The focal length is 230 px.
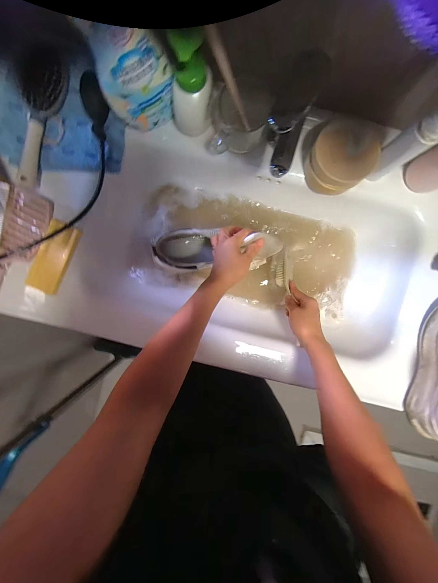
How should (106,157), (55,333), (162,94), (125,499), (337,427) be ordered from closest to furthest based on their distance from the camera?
(125,499) < (337,427) < (162,94) < (106,157) < (55,333)

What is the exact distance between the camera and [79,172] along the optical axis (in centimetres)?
42.1

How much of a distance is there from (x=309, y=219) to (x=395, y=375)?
0.373 metres

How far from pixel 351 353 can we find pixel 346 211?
1.093 feet

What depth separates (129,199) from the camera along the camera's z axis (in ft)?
1.582

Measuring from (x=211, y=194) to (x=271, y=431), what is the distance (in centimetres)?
61.2

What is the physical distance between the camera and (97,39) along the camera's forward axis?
264mm

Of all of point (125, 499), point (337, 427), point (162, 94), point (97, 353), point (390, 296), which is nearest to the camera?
point (125, 499)

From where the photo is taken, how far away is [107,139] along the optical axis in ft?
1.353

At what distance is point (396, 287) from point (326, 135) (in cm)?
32.8

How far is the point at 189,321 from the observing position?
1.052 ft

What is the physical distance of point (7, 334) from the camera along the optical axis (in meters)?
0.727

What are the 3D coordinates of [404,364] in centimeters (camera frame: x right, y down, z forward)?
(37.4, 14.7, 46.2)

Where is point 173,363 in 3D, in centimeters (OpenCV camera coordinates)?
(-5.9, 9.3, 29.8)

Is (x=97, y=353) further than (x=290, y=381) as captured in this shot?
Yes

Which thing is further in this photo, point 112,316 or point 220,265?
point 112,316

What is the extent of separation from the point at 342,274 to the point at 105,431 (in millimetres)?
538

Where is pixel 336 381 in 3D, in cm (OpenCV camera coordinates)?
(18.1, 13.8, 35.3)

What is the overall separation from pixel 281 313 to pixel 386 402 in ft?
0.889

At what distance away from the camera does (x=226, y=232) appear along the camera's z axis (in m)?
0.424

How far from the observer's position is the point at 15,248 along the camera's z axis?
0.429 m

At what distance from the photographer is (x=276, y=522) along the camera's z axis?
0.496m

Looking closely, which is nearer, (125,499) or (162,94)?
(125,499)
